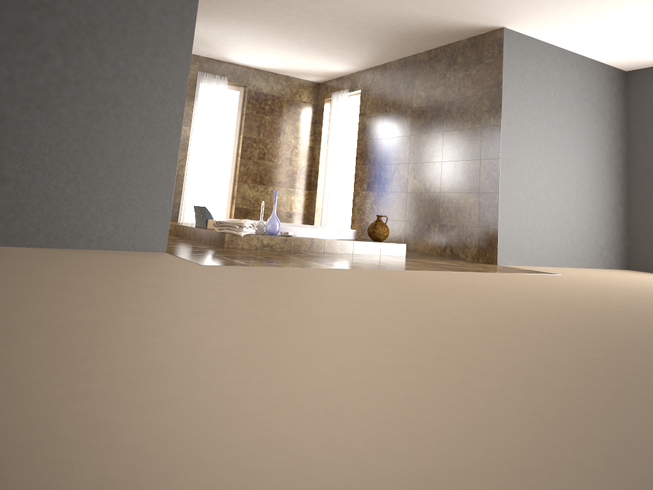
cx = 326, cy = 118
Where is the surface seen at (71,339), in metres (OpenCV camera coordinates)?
(-0.61, 0.53, 1.32)

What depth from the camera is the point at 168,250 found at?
3989mm

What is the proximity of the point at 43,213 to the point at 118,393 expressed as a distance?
2.83 metres

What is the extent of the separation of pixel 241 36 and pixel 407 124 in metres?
2.40

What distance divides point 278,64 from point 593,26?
430cm

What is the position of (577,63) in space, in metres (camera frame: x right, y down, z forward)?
(3.00, -0.65, 6.59)

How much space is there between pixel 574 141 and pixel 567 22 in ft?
4.96

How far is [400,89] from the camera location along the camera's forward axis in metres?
7.31

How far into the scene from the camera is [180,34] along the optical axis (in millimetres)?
4023

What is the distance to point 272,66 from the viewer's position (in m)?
8.35

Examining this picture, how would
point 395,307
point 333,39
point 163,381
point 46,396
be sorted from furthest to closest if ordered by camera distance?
point 333,39 → point 395,307 → point 163,381 → point 46,396

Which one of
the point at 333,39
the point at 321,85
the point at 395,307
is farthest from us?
the point at 321,85

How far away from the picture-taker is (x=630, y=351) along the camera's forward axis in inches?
68.8

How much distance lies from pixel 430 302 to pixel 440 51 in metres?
4.69

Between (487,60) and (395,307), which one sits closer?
(395,307)

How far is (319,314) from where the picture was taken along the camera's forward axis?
6.32 feet

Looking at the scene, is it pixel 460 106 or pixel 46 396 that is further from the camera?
pixel 460 106

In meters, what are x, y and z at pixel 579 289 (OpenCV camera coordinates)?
(1.69, 1.14, 3.68)

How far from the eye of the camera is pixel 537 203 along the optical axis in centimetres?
594

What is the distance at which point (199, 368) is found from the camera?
117 centimetres

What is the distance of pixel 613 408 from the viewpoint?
1.14m

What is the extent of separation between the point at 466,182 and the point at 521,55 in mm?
1525

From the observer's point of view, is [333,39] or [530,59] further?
[333,39]
